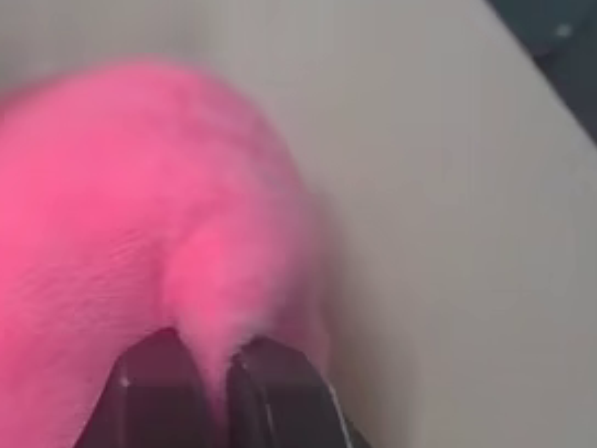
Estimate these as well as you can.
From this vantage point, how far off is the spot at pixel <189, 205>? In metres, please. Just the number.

0.097

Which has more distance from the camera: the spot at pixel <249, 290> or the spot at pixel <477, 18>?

spot at pixel <477, 18>

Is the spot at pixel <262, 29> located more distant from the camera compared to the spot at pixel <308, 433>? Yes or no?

yes

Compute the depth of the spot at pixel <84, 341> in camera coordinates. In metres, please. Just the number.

0.092

